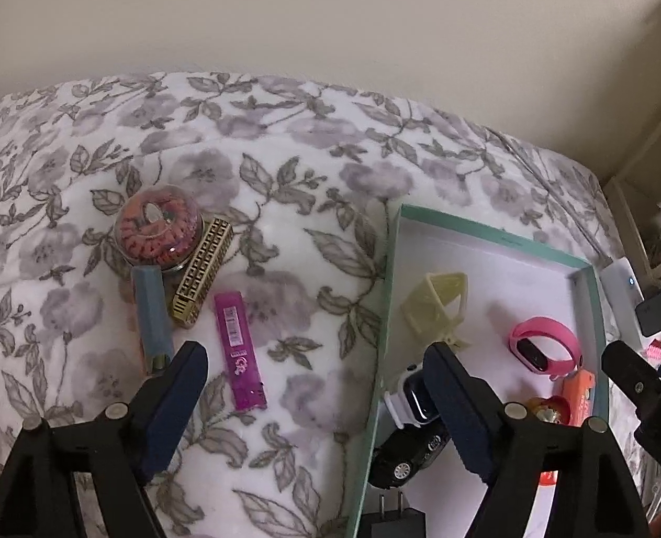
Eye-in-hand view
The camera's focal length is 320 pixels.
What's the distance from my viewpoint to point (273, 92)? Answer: ~33.3 cm.
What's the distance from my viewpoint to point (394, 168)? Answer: ~30.1 cm.
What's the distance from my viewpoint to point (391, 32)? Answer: ~30.3 cm.
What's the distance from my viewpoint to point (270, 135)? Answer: ~29.5 cm.
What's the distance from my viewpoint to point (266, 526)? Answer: ~15.4 cm.
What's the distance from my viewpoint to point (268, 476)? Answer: ~17.1 cm.
